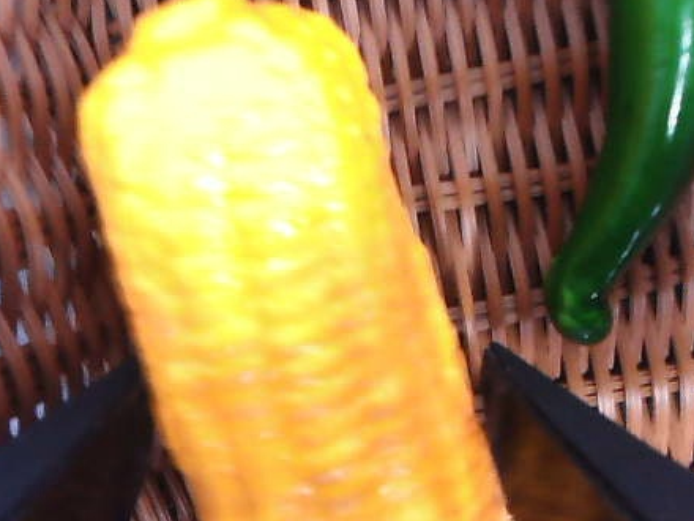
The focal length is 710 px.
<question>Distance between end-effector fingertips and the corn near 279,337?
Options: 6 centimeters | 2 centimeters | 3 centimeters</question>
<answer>3 centimeters</answer>
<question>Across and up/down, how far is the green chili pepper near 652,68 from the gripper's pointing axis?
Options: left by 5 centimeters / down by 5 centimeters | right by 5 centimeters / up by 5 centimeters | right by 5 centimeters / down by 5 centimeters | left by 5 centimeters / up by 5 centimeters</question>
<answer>right by 5 centimeters / up by 5 centimeters</answer>
